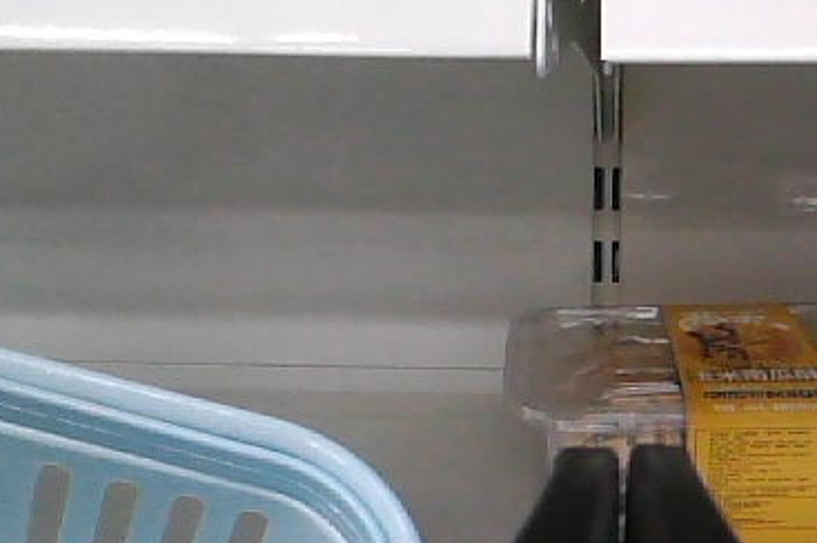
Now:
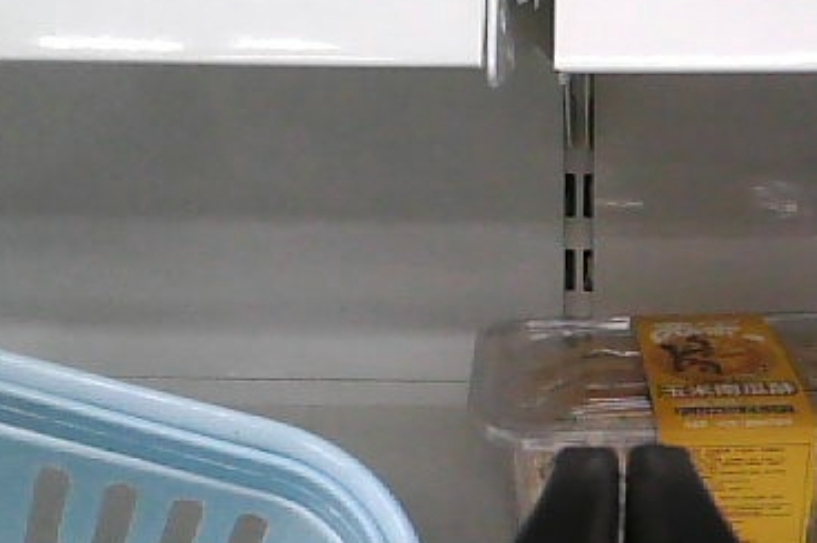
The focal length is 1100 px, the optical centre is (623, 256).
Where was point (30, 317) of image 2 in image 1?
[76, 304]
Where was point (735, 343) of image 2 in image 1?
[762, 331]
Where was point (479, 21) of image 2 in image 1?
[528, 15]
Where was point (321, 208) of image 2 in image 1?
[358, 199]
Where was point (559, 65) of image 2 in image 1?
[606, 56]
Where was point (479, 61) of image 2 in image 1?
[528, 52]
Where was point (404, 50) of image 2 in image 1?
[456, 42]
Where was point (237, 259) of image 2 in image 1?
[276, 249]
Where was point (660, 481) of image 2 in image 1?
on the gripper
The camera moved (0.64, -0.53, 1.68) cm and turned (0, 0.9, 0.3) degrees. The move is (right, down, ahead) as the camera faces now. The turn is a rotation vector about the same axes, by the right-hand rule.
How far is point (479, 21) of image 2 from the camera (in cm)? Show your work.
In image 1: (528, 15)
Lens distortion: small
Corrected for the turn = (528, 15) rotated by (0, -0.9, -0.3) degrees = (509, 15)
Disparity in x = 509 - 479 = 30 px
Pixels from centre = 509 - 623 = -114 px
Depth = (focal length · move right - pixels from centre · move ahead) / disparity = (1100 · 0.64 - (-114) · 1.68) / 30 = (704 - (-191.52)) / 30 = 895.52 / 30 = 29.9 cm
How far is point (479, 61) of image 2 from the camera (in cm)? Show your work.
In image 1: (528, 52)
Lens distortion: small
Corrected for the turn = (528, 52) rotated by (0, -0.9, -0.3) degrees = (509, 52)
Disparity in x = 509 - 479 = 30 px
Pixels from centre = 509 - 623 = -114 px
Depth = (focal length · move right - pixels from centre · move ahead) / disparity = (1100 · 0.64 - (-114) · 1.68) / 30 = (704 - (-191.52)) / 30 = 895.52 / 30 = 29.9 cm
